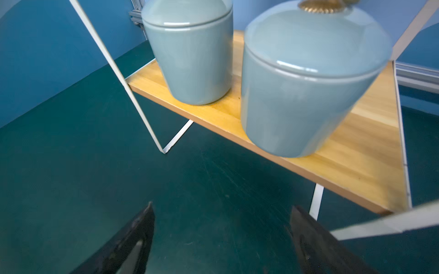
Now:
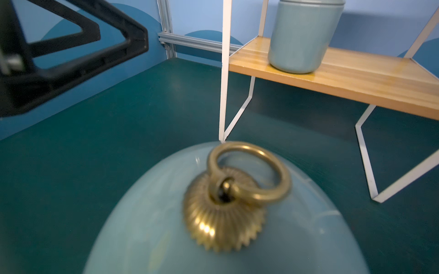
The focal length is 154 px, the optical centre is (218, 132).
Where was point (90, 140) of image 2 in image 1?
[40, 142]
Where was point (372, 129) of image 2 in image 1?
hidden
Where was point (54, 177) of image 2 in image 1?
out of view
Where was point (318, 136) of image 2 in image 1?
hidden
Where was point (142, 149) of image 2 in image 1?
[85, 154]
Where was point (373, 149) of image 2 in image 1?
hidden
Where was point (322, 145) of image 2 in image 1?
hidden
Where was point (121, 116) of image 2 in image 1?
[77, 112]
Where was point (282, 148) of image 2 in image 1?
[231, 159]
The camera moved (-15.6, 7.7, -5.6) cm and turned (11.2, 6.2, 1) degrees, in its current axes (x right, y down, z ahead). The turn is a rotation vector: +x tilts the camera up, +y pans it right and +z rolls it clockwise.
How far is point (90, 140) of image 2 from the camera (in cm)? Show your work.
In image 1: (40, 142)
Lens distortion: small
Corrected for the turn = (40, 142) rotated by (-11.2, -6.2, -1) degrees = (-13, 181)
Disparity in x = -13 - 90 = -103 px
Pixels from centre = -13 - 218 = -231 px
Depth = (focal length * move right - pixels from centre * move ahead) / disparity = (154 * (-15.6) - (-231) * (-5.6)) / (-103) = (-2402.4 - 1293.6) / (-103) = -3696 / (-103) = 35.9 cm
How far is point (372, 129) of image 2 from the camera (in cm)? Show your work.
In image 1: hidden, so can't triangulate
Estimated depth ~ 42.0 cm
